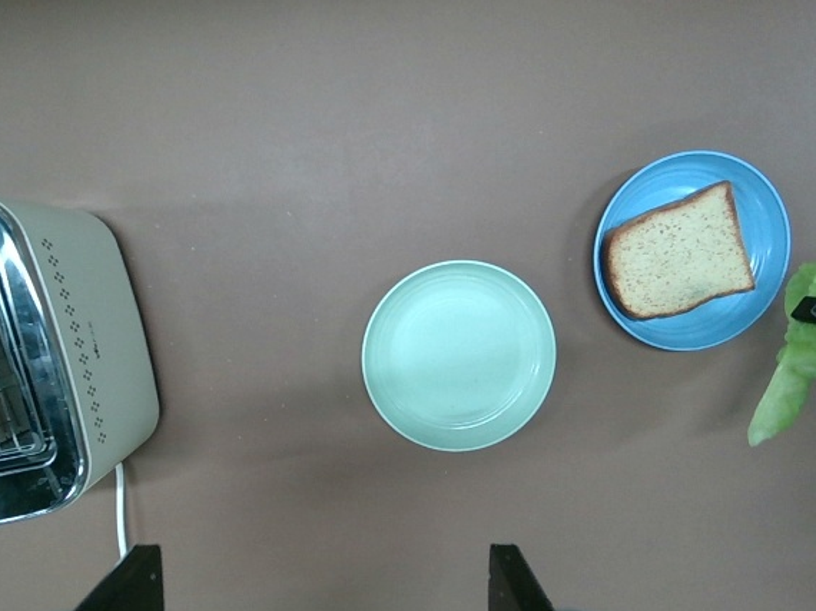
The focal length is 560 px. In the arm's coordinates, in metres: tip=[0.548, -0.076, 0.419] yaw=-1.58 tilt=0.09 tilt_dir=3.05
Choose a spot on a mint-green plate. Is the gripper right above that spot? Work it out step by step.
Mint-green plate: pixel (458, 354)
Where the gripper would land: (355, 331)
Offset right in the picture ≈ 0.108 m
Offset up in the picture ≈ -0.026 m
Picture right, in the arm's axes = (cos(yaw), sin(yaw)) = (cos(-1.58), sin(-1.58)) = (-0.009, -1.000)
Picture up, in the arm's axes = (-sin(yaw), cos(yaw)) = (1.000, -0.009)
Move = offset right * picture right + offset up * picture up = 0.108 * (-0.009, -1.000) + (-0.026) * (1.000, -0.009) = (-0.027, -0.108) m
New position = tip + move = (0.548, -0.076) + (-0.027, -0.108) = (0.521, -0.184) m
Length of the move = sqrt((-0.027)^2 + (-0.108)^2) = 0.111 m
Lined up (within 0.02 m)? 0.111 >= 0.02, so no
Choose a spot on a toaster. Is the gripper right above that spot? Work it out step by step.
Toaster: pixel (19, 286)
Where the gripper would land: (355, 331)
Offset right in the picture ≈ -0.237 m
Offset up in the picture ≈ 0.066 m
Picture right, in the arm's axes = (cos(yaw), sin(yaw)) = (cos(-1.58), sin(-1.58)) = (-0.009, -1.000)
Picture up, in the arm's axes = (-sin(yaw), cos(yaw)) = (1.000, -0.009)
Move = offset right * picture right + offset up * picture up = -0.237 * (-0.009, -1.000) + 0.066 * (1.000, -0.009) = (0.068, 0.236) m
New position = tip + move = (0.548, -0.076) + (0.068, 0.236) = (0.616, 0.160) m
Length of the move = sqrt(0.068^2 + 0.236^2) = 0.246 m
Lined up (within 0.02 m)? 0.246 >= 0.02, so no
